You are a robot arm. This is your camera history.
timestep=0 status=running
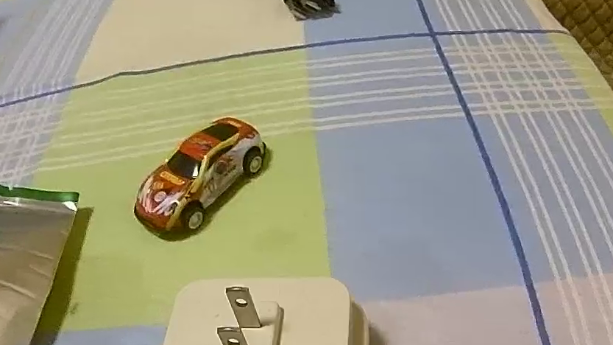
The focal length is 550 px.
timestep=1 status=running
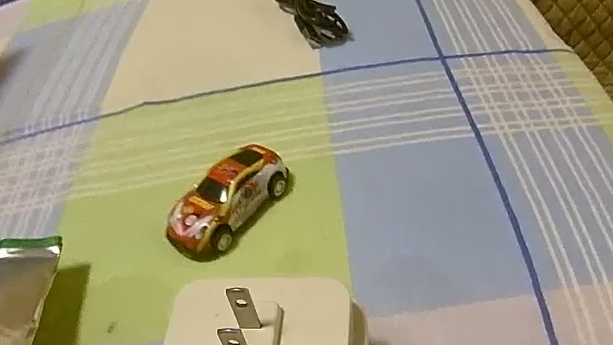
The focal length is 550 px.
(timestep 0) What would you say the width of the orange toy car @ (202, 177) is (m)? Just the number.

0.028

